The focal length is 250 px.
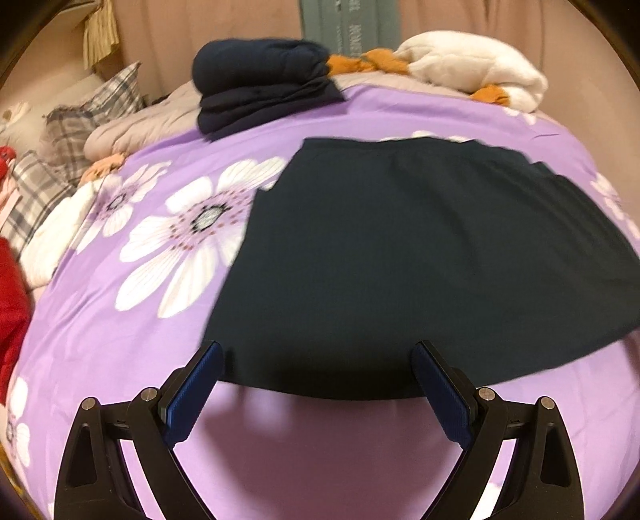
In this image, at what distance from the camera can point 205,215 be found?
0.854ft

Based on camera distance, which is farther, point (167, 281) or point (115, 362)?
point (167, 281)

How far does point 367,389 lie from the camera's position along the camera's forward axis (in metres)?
0.119

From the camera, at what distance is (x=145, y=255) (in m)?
0.231

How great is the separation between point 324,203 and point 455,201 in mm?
123

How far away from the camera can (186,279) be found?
7.91 inches

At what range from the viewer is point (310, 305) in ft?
0.475

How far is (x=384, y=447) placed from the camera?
4.28 inches

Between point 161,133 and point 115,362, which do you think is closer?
point 115,362

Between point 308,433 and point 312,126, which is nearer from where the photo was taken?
point 308,433

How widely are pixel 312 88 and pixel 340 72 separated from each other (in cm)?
36.2

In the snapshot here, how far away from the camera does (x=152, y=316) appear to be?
0.179 metres

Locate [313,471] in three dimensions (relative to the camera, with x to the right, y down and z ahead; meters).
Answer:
(-0.003, 0.109, 0.104)

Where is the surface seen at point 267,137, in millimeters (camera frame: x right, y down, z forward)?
(-91, -239, 376)

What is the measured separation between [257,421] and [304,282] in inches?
3.65

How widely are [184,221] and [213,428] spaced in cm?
22.9

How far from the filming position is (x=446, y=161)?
0.790 ft
